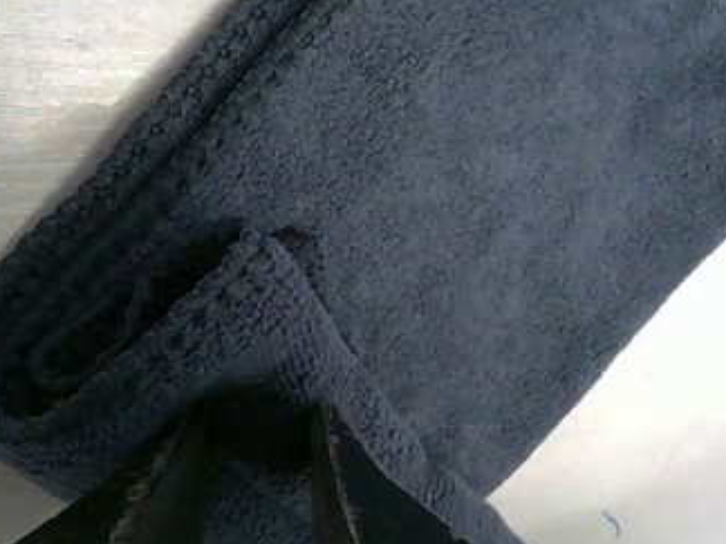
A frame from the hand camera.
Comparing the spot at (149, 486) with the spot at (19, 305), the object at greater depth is the spot at (19, 305).
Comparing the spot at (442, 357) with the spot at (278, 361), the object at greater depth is the spot at (442, 357).
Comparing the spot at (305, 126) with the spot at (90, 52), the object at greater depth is the spot at (305, 126).
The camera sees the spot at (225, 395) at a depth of 14 centimeters.
